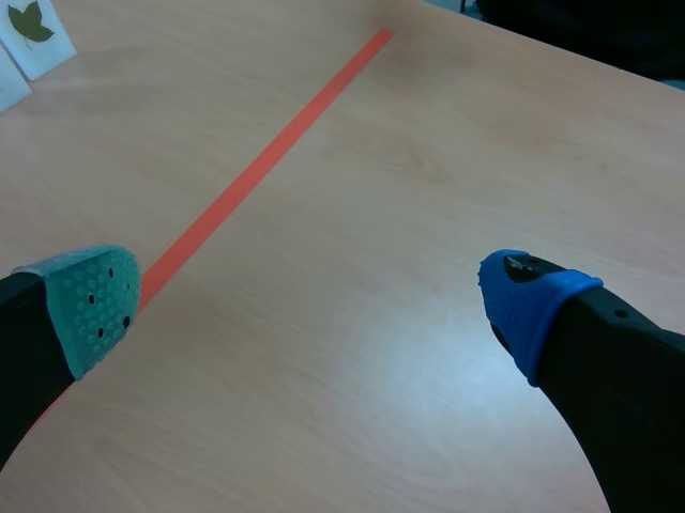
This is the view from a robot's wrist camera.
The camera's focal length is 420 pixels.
camera proximity point (224, 128) vs point (199, 253): point (199, 253)
depth difference (point (666, 315) farther than point (20, 302)): 270 millimetres
point (452, 465) vs point (174, 108) nearer: point (452, 465)
point (599, 413) distance to camera: 76 millimetres
